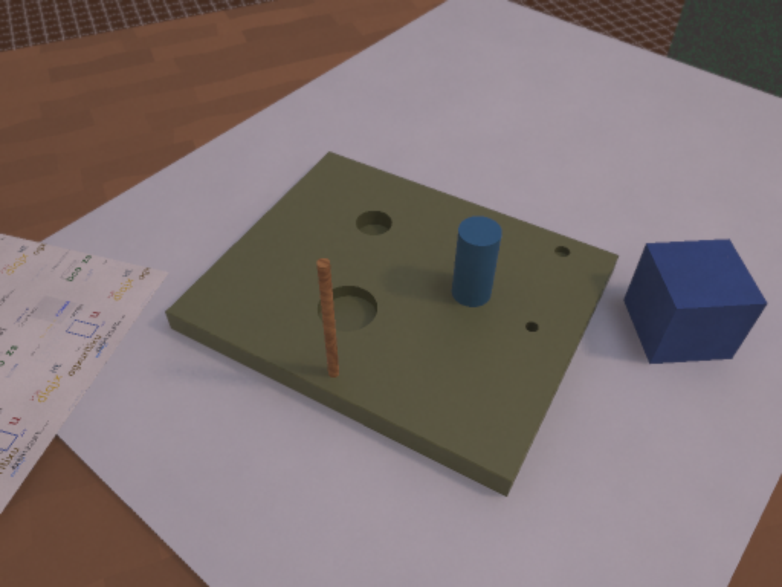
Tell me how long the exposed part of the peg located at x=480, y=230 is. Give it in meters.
approx. 0.040 m
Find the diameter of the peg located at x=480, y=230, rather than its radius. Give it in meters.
approx. 0.019 m
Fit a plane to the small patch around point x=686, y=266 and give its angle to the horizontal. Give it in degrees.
approx. 0 degrees
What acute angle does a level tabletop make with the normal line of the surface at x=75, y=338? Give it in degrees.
approx. 90 degrees
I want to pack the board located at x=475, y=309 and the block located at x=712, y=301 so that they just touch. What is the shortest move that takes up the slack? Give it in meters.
approx. 0.010 m
